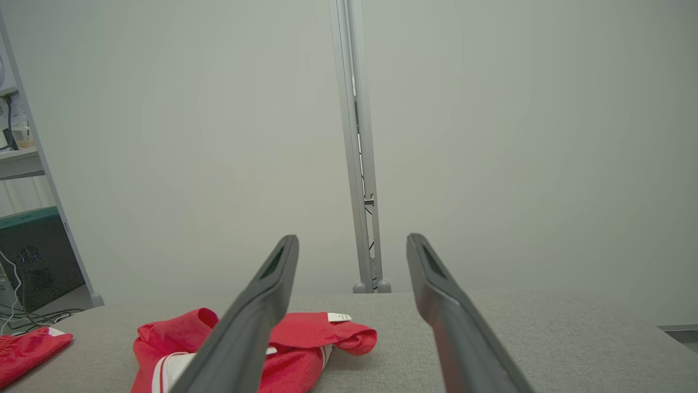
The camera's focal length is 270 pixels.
Can you tell if point <142, 291> is more than 150 cm away from the camera? (yes/no)
Answer: No.
Estimate the camera's range to point <321, 92>. (in cm)
Answer: I'd say 65.9 cm.
Tell which is farther away: point <328, 172> or point <157, 375>.
Answer: That's point <328, 172>.
What's the depth to point <324, 186>? (in cm)
Answer: 70.7 cm from the camera.
Measure point <324, 186> to point <328, 172>, straight line. (in cm)
Answer: The distance is about 4.0 cm.
